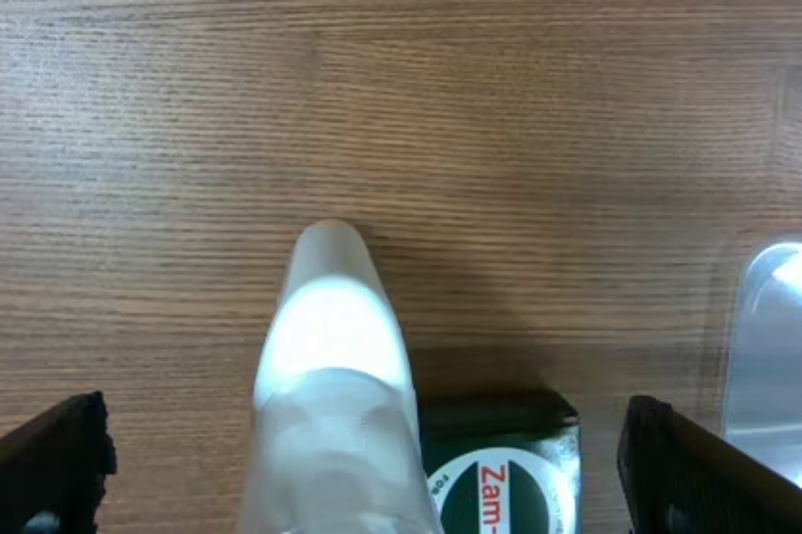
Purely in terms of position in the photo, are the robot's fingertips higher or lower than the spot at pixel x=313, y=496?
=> Higher.
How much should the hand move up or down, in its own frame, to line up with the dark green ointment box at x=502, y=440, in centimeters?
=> Down: 8.0cm.
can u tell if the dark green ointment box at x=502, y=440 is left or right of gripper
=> Right.
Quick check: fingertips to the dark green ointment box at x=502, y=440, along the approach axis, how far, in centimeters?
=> 7.2cm.
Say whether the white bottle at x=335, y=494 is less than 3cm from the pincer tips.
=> Yes.
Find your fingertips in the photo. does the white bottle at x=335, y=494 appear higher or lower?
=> Lower.
